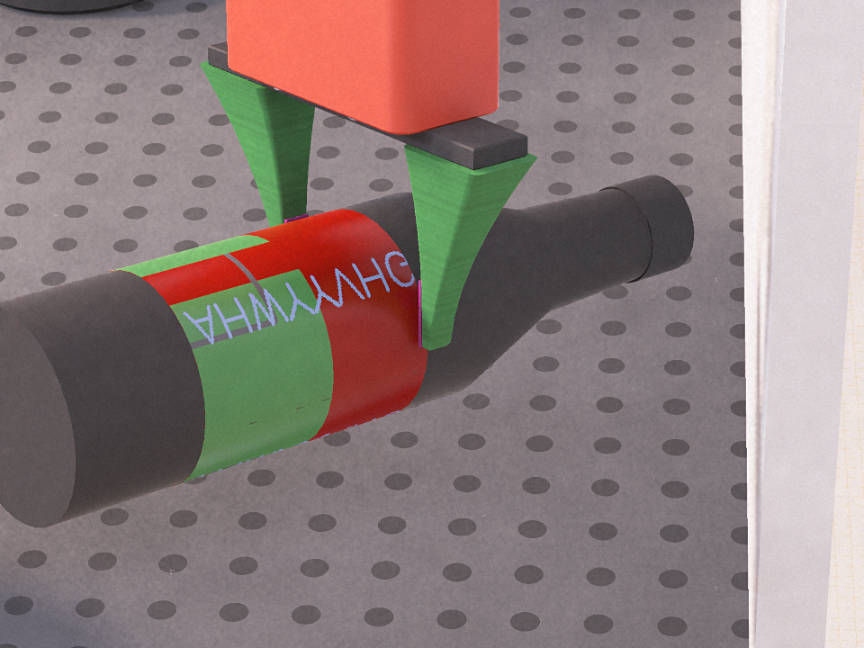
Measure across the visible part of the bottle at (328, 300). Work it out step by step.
Physical span ≈ 5.9 cm
Opposite edges: (306, 218), (363, 422)
Apparent span = √((363 − 306)² + (422 − 218)²) = 212 px
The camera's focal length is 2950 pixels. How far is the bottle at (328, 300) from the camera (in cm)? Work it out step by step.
Distance from the camera = focal length × physical span ÷ apparent span = 2950 × 5.9 ÷ 212 = 82.1 cm
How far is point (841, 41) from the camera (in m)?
0.737
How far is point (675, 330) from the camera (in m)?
1.048
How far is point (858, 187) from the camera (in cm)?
260.0
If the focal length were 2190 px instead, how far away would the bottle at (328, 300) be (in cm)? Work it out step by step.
Distance from the camera = focal length × physical span ÷ apparent span = 2190 × 5.9 ÷ 212 = 60.9 cm
